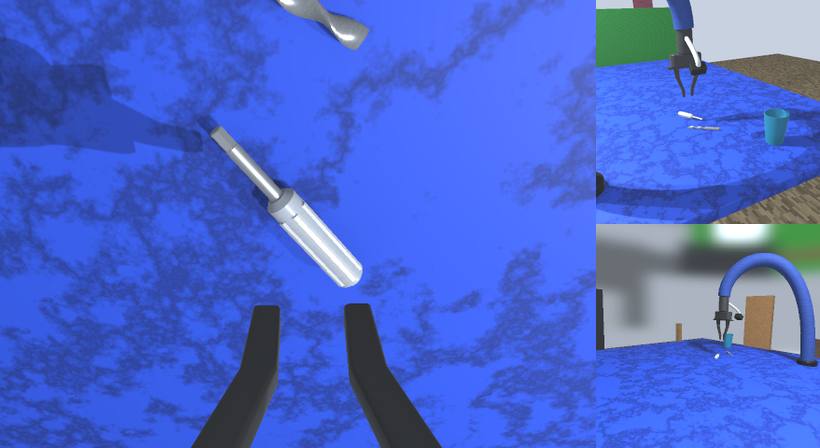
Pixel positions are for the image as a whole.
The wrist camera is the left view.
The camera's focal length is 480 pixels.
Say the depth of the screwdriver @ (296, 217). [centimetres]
approximately 21.8 centimetres

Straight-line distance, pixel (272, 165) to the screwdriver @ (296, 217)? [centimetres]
approximately 2.6 centimetres

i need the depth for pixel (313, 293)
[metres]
approximately 0.267 metres

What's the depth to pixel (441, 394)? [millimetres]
approximately 322 millimetres

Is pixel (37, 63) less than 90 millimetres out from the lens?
no

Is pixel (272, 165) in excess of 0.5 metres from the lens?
no

